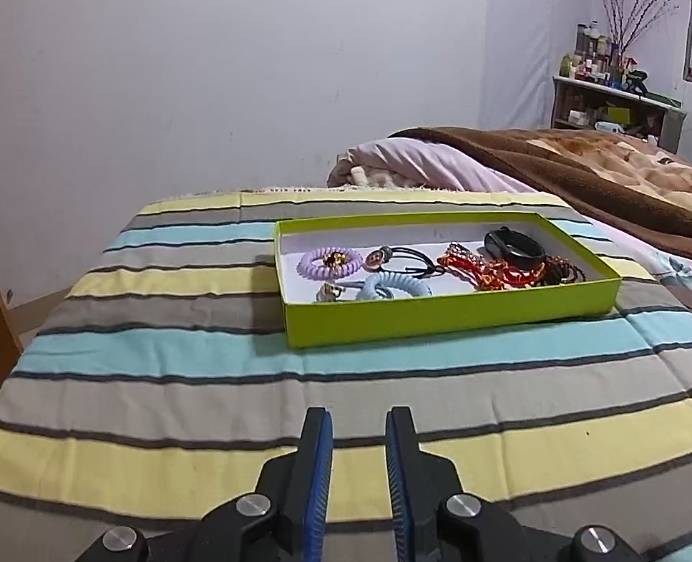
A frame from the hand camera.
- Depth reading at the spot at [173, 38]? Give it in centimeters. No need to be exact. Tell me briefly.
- Around 109 cm.
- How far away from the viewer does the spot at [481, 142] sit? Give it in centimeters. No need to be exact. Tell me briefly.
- It's about 85 cm away.
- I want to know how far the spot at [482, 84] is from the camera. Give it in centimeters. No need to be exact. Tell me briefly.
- Depth: 189 cm.
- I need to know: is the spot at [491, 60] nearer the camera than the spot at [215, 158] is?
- no
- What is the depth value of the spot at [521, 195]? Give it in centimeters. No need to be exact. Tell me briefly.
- About 59 cm.
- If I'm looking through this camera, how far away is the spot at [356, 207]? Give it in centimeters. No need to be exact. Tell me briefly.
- 53 cm, roughly.
